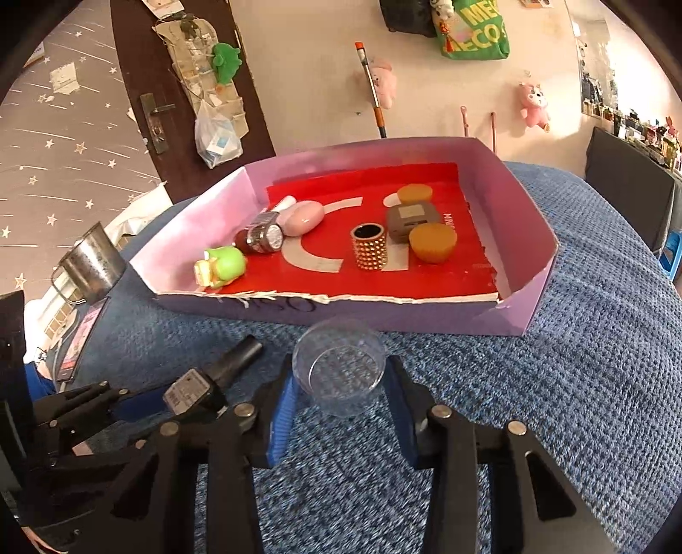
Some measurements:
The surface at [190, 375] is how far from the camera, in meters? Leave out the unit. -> 0.140
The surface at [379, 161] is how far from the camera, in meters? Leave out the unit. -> 0.283
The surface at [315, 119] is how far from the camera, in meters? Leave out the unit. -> 1.165
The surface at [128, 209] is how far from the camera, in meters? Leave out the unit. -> 0.557
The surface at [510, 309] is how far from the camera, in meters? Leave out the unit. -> 0.116
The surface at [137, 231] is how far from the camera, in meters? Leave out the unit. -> 0.592
